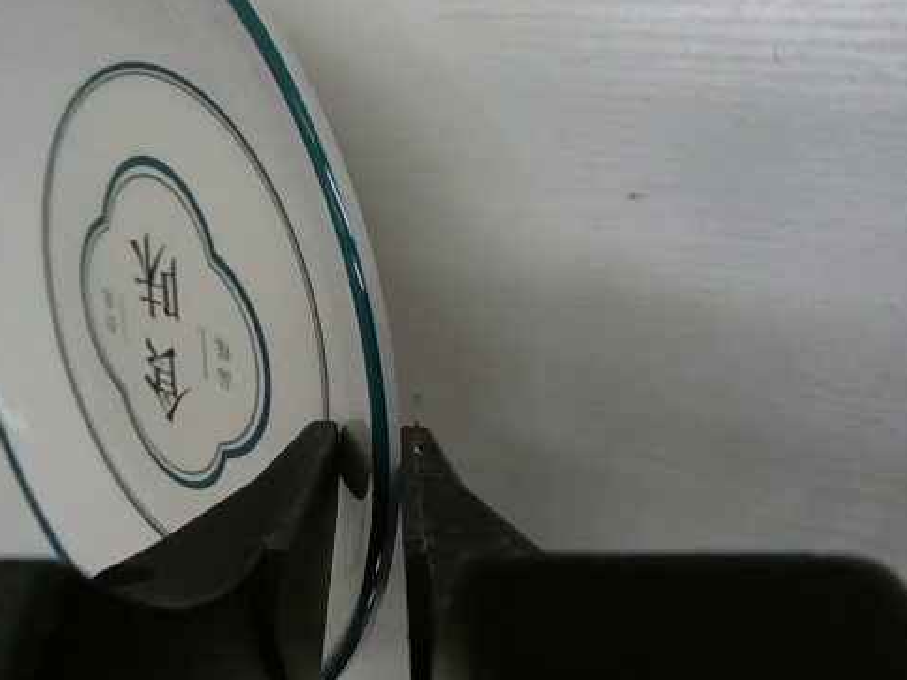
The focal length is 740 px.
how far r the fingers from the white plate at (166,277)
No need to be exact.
Estimated at 0.08 m.

